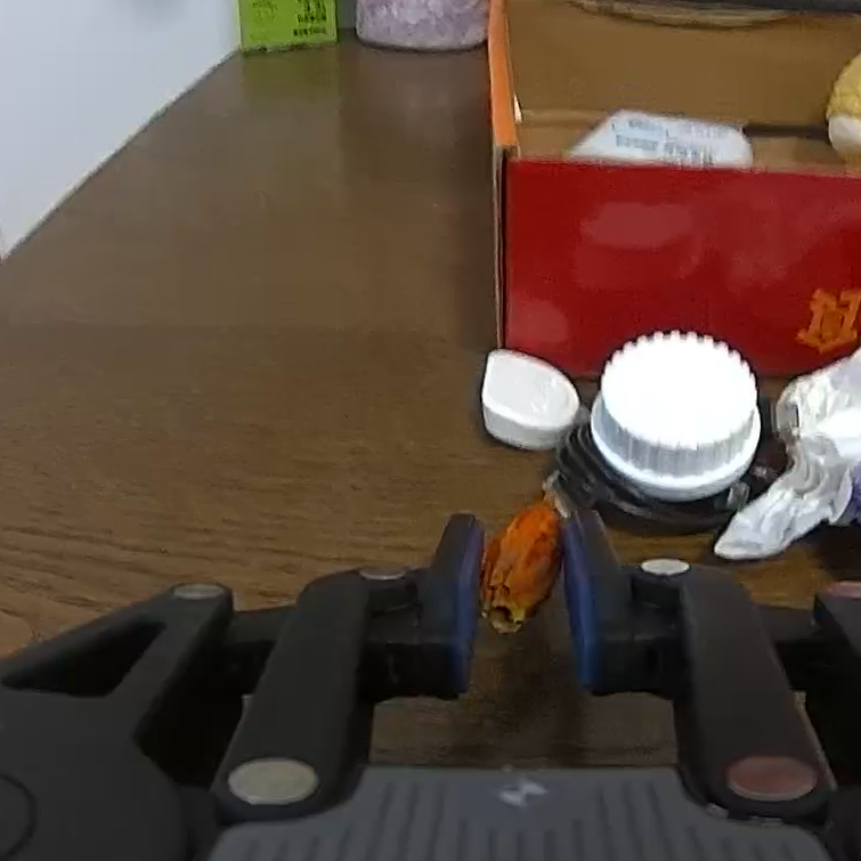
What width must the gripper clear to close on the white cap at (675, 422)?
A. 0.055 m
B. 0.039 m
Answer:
B. 0.039 m
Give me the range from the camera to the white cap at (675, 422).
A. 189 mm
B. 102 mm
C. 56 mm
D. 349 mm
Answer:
A. 189 mm
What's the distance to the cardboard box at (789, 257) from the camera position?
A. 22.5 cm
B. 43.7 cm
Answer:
A. 22.5 cm
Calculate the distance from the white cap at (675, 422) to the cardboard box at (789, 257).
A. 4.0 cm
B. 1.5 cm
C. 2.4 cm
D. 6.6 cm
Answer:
D. 6.6 cm
